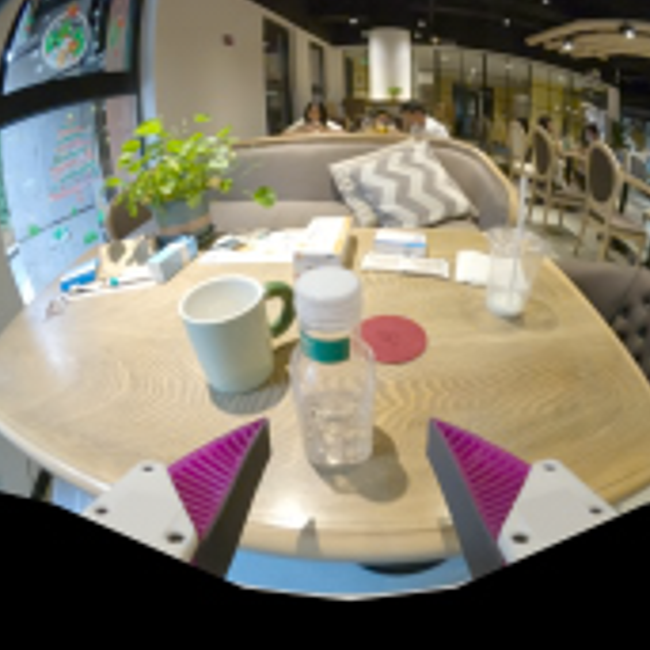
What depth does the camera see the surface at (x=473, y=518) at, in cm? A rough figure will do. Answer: 8 cm
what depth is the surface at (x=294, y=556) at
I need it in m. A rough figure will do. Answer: 0.21 m
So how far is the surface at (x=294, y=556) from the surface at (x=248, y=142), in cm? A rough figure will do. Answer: 175 cm
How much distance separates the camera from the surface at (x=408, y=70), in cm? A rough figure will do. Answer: 384 cm
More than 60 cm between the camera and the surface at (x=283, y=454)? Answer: No
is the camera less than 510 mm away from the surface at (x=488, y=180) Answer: No
